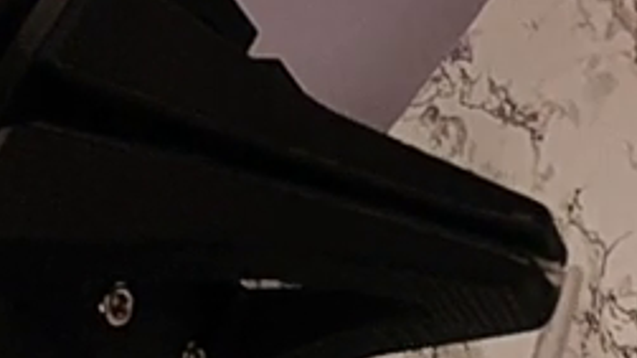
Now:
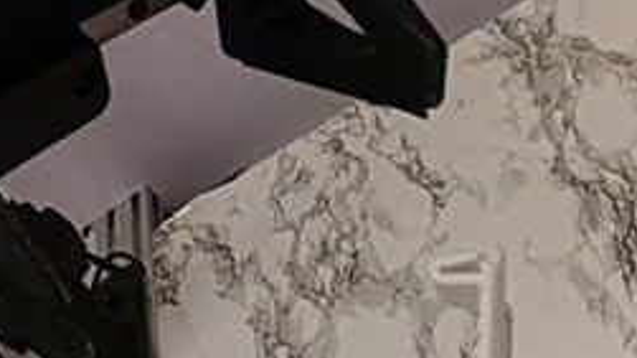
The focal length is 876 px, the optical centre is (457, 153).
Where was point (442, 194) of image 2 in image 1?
[538, 125]
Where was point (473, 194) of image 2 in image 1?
[566, 115]
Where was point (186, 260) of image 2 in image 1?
hidden
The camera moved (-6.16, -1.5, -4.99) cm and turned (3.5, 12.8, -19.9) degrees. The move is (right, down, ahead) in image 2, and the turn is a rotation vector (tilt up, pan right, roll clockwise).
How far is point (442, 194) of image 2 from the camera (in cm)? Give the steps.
In image 1: (538, 125)
Lens distortion: small
Corrected for the turn = (538, 125) rotated by (-3.5, -12.8, 19.9) degrees = (341, 173)
Shift in x = 341 - 442 = -101 px
Pixels from centre = 341 - 457 = -116 px
Depth = (focal length * move right - pixels from centre * move ahead) / shift = (876 * (-6.16) - (-116) * (-4.99)) / (-101) = (-5396.16 - 578.84) / (-101) = -5975 / (-101) = 59.2 cm
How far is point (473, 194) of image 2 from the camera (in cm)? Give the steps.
In image 1: (566, 115)
Lens distortion: small
Corrected for the turn = (566, 115) rotated by (-3.5, -12.8, 19.9) degrees = (370, 173)
Shift in x = 370 - 473 = -103 px
Pixels from centre = 370 - 457 = -87 px
Depth = (focal length * move right - pixels from centre * move ahead) / shift = (876 * (-6.16) - (-87) * (-4.99)) / (-103) = (-5396.16 - 434.13) / (-103) = -5830.29 / (-103) = 56.6 cm
